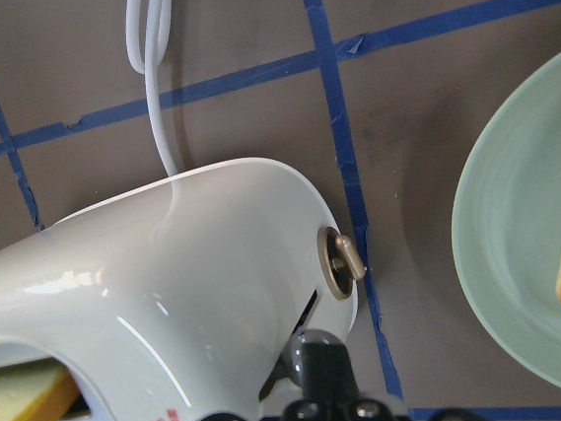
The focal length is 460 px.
more distant: the surface at (33, 325) or the surface at (34, 96) = The surface at (34, 96)
proximity winner the surface at (354, 359) vs the surface at (508, 71) = The surface at (508, 71)
the surface at (25, 383) range from camera = 7.0 inches
farther from lens, the surface at (187, 57) or the surface at (86, 312) = The surface at (187, 57)
3D dist the surface at (86, 312) to the surface at (187, 57) = 7.1 inches
